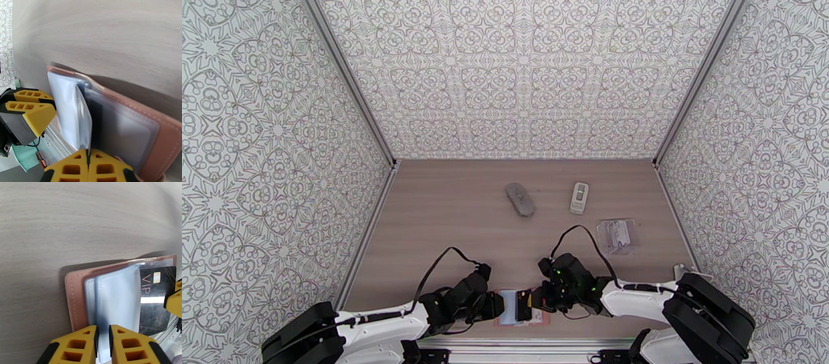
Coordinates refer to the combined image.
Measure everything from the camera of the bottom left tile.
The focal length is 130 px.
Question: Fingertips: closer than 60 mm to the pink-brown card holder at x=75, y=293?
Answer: Yes.

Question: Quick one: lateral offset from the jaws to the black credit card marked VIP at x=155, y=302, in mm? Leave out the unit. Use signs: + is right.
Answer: 56

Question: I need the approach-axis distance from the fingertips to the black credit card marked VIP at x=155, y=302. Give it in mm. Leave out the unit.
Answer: 32

